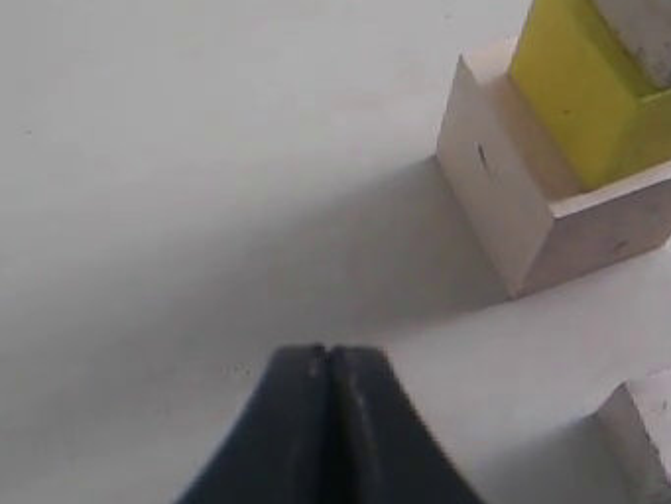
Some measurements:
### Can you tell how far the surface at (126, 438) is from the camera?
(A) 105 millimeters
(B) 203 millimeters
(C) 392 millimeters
(C) 392 millimeters

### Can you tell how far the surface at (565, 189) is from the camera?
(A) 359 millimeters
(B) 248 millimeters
(A) 359 millimeters

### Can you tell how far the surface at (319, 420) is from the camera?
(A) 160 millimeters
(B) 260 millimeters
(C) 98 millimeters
(C) 98 millimeters

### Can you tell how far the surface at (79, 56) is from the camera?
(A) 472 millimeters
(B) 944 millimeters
(A) 472 millimeters

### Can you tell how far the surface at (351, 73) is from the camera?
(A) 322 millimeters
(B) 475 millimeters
(B) 475 millimeters

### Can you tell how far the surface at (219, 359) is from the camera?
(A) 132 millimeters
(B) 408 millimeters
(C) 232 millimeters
(B) 408 millimeters

